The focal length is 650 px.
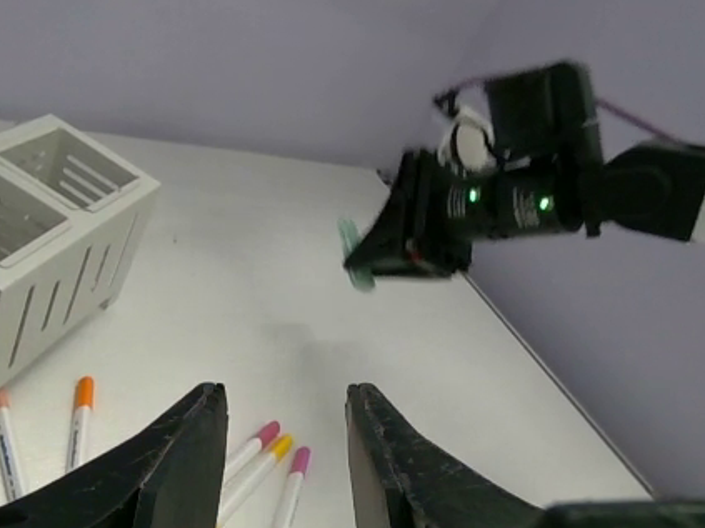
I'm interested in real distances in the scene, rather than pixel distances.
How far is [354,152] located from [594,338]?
1.517 ft

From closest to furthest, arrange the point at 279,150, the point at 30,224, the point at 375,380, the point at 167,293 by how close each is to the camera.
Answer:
the point at 30,224 < the point at 167,293 < the point at 375,380 < the point at 279,150

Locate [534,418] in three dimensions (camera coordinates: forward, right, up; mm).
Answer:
(784, 218, -187)

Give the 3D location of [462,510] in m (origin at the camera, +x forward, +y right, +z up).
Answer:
(0.073, 0.013, -0.028)

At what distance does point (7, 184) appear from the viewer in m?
0.430

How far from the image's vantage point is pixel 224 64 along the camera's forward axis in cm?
82.2

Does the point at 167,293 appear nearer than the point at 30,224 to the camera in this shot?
No

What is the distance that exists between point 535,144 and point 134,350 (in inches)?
14.05

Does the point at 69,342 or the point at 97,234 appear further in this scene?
the point at 69,342

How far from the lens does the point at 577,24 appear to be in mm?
917

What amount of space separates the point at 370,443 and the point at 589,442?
78.5 centimetres

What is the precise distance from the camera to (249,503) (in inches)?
19.08

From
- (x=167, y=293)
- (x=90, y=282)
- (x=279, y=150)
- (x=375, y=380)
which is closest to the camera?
(x=90, y=282)

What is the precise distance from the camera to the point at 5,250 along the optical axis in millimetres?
457

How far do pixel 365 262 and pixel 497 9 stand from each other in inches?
23.95

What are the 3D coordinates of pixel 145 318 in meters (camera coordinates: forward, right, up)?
(0.577, -0.187, -0.050)

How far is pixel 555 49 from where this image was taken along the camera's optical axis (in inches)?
37.00

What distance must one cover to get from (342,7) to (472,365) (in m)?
0.482

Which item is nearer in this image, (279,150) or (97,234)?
(97,234)

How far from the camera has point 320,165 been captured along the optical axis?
1.019 m

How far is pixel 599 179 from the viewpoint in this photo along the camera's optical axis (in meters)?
0.447

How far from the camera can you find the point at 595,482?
0.750m

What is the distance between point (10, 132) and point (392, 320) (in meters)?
0.465
